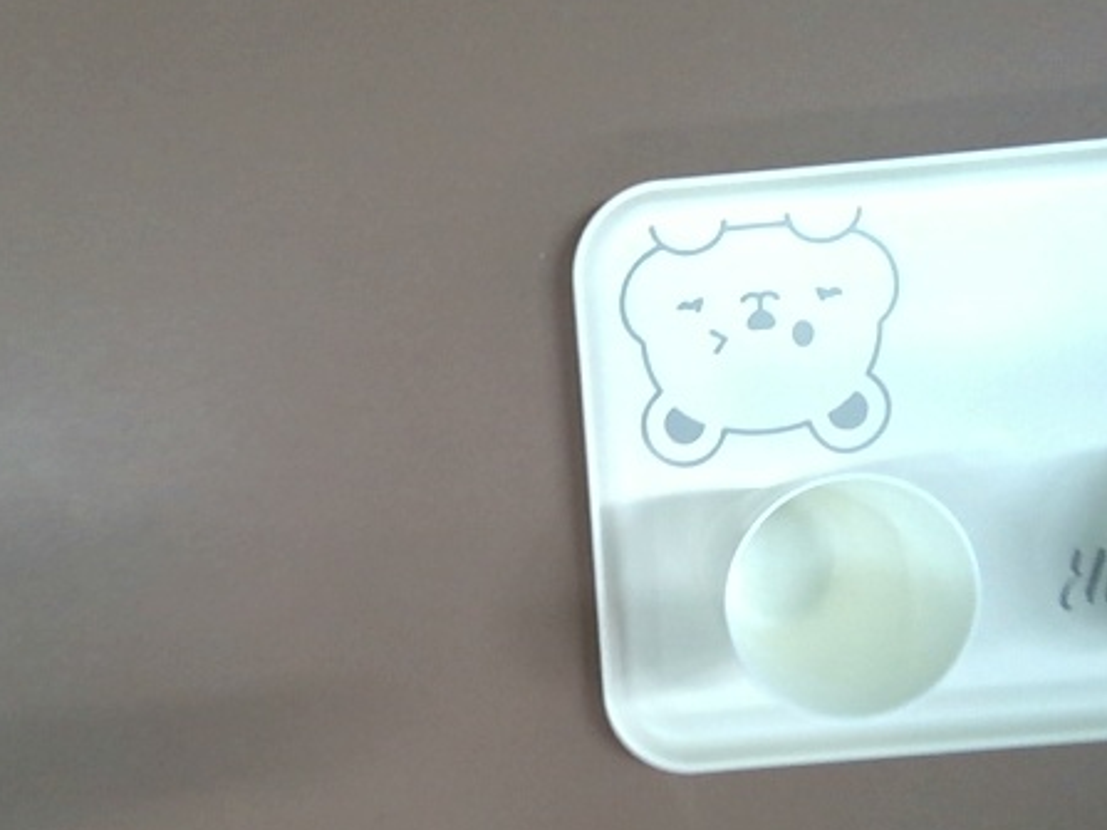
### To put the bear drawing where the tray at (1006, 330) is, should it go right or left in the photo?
right

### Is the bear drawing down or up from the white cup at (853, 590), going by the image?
up

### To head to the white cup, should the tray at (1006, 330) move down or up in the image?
down

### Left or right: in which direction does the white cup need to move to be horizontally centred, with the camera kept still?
left

